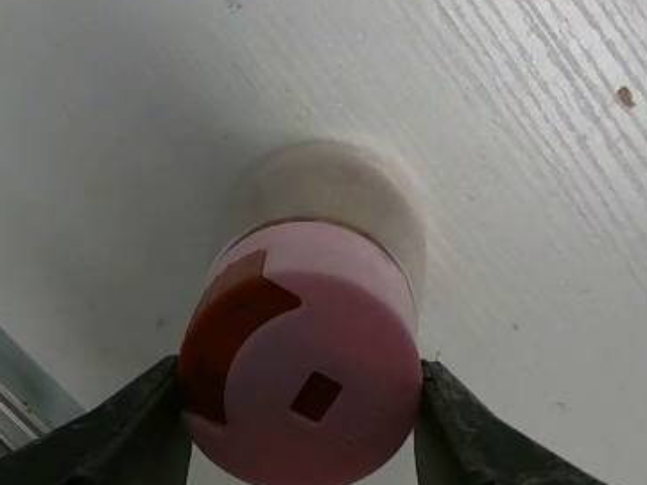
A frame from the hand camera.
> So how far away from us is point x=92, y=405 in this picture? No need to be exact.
25 centimetres
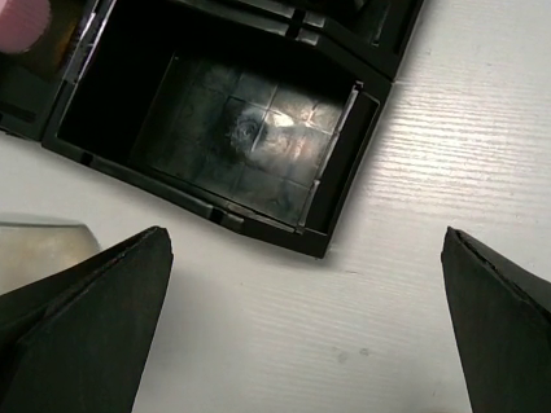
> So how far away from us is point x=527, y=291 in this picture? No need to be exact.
9 centimetres
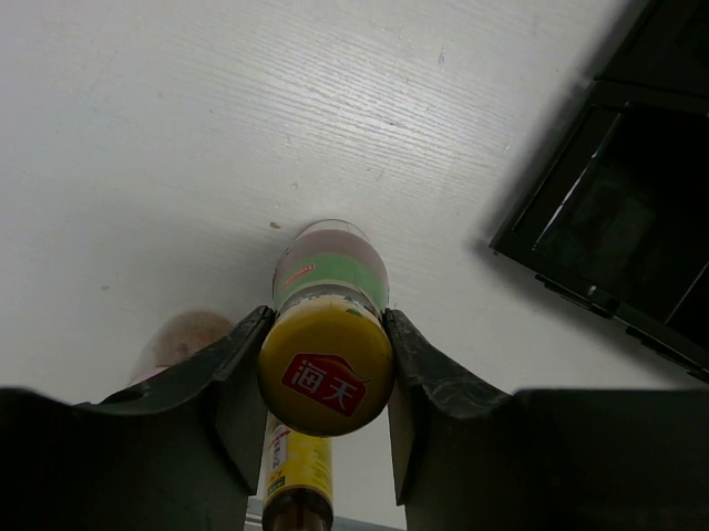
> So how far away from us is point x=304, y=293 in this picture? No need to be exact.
11 centimetres
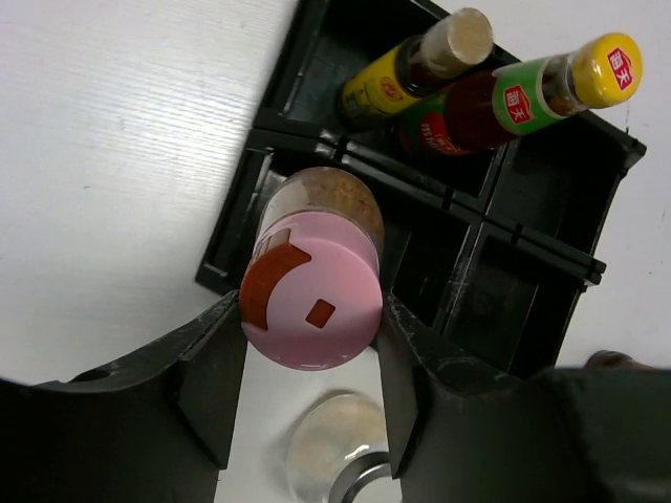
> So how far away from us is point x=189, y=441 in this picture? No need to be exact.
9 centimetres
